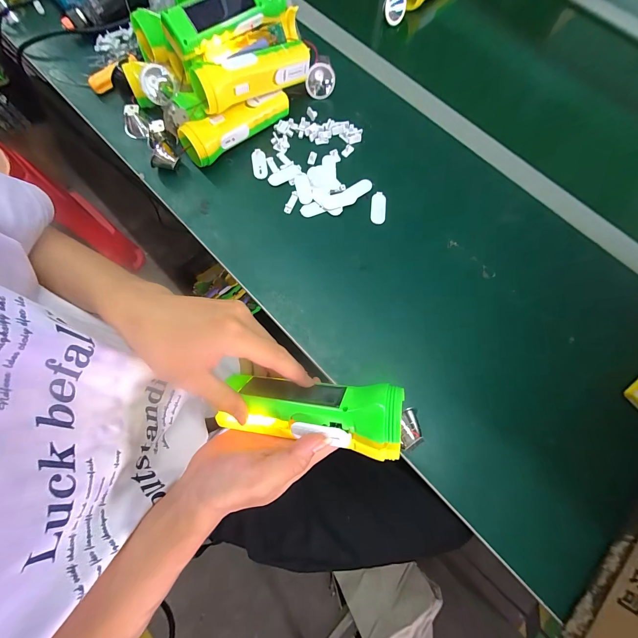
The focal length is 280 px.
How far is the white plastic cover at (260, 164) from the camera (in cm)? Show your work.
Edges: (257, 148), (261, 179)
Physical span ≈ 4.6 cm
Span in pixels = √((261 − 257)² + (179 − 148)²) = 31 px
Depth = focal length × physical span ÷ span in pixels = 280 × 4.6 ÷ 31 = 41.5 cm
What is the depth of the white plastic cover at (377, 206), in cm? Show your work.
Edges: (379, 191), (377, 225)
Physical span ≈ 4.7 cm
Span in pixels = √((379 − 377)² + (225 − 191)²) = 34 px
Depth = focal length × physical span ÷ span in pixels = 280 × 4.7 ÷ 34 = 38.7 cm
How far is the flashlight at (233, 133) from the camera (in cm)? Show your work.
Edges: (182, 147), (289, 111)
Physical span ≈ 15.9 cm
Span in pixels = √((289 − 182)² + (147 − 111)²) = 113 px
Depth = focal length × physical span ÷ span in pixels = 280 × 15.9 ÷ 113 = 39.4 cm
